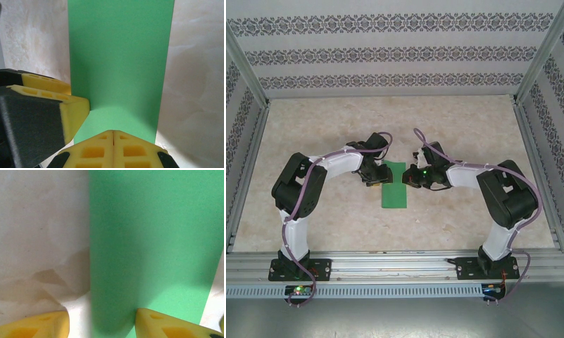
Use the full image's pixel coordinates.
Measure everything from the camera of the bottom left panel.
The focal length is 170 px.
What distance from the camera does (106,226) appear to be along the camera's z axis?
7.5 cm

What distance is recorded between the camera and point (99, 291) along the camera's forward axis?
88 millimetres

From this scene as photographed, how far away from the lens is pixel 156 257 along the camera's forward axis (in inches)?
3.69

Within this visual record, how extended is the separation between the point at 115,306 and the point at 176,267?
0.141ft

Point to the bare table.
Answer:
(14,234)

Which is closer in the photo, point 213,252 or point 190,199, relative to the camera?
point 190,199

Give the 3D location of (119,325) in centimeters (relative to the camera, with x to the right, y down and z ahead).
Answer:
(0.4, 4.1, 10.0)

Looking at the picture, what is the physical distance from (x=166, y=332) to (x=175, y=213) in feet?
0.181

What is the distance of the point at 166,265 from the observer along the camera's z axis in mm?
99

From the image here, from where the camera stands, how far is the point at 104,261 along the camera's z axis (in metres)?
0.082

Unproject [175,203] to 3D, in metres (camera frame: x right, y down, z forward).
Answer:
(0.030, -0.024, 0.085)

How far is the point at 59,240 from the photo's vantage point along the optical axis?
0.234 feet

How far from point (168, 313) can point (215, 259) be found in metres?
0.047

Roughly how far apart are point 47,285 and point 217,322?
5.68 inches

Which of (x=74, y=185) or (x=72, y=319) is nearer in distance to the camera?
(x=74, y=185)

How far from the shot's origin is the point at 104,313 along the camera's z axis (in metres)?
0.093

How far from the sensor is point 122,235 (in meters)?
0.079

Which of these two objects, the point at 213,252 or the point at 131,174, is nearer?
the point at 131,174
